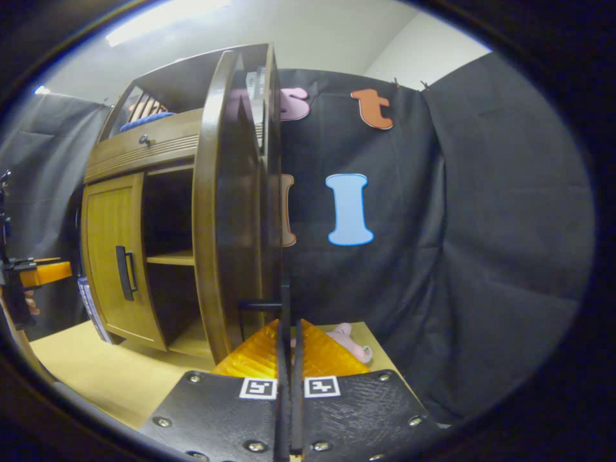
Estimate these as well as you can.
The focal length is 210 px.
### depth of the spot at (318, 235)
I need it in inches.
30.1 inches

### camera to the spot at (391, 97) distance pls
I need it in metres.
0.799 metres

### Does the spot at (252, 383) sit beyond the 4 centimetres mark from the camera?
Yep

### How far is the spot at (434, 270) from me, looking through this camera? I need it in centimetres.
78.4 centimetres

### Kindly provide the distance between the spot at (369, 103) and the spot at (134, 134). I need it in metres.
0.970 metres

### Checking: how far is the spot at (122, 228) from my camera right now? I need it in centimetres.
33.5 centimetres

